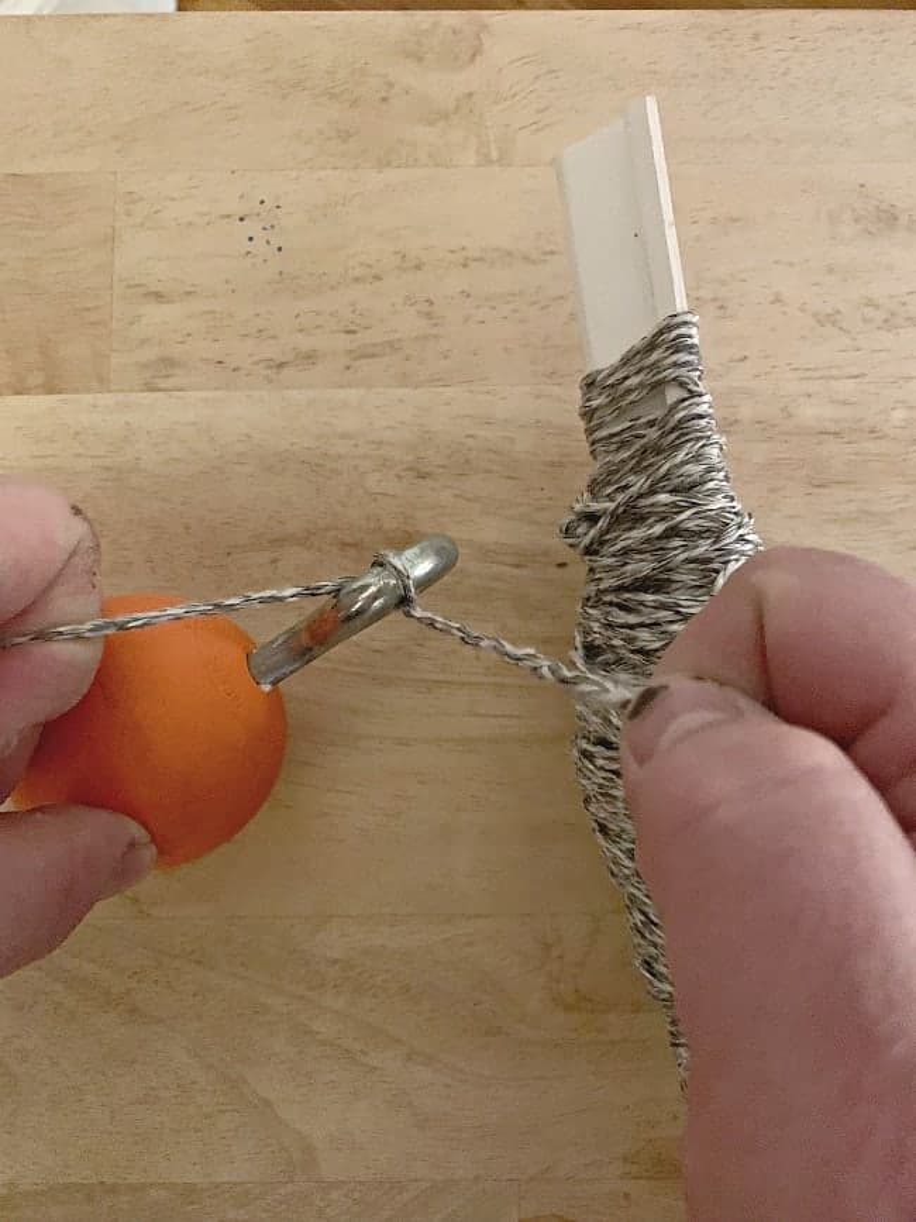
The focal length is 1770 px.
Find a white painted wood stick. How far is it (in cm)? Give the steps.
Pixel: (622, 233)
Edges: (622, 354), (630, 103)
Size in pixels = √((630 − 622)² + (354 − 103)²) = 251 px
True size ≈ 4.0 cm
Depth = focal length × true size ÷ size in pixels = 1770 × 4.0 ÷ 251 = 28.2 cm
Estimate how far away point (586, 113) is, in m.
0.32
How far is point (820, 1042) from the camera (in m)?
0.20
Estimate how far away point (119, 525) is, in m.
0.31
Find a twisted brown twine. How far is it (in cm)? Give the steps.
Pixel: (647, 572)
Edges: (670, 319), (681, 1069)
Size in pixels = √((681 − 670)² + (1069 − 319)²) = 750 px
True size ≈ 11.6 cm
Depth = focal length × true size ÷ size in pixels = 1770 × 11.6 ÷ 750 = 27.4 cm
